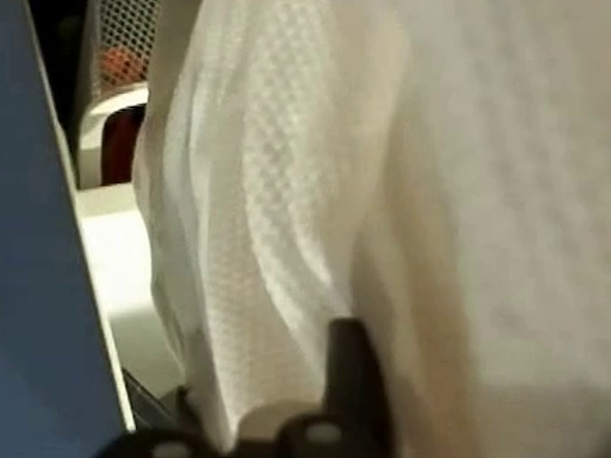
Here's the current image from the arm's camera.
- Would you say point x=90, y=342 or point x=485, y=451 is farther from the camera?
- Point x=90, y=342.
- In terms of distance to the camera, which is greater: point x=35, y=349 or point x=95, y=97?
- Point x=95, y=97.
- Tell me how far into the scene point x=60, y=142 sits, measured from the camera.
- 30.7 cm.
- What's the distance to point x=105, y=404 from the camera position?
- 28.1 cm.
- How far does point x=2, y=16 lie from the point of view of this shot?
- 31.3 cm.
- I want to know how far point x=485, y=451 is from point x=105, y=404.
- 18.9 cm.
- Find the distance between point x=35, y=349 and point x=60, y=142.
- 6.5 cm.
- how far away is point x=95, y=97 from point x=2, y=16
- 20.7 cm.
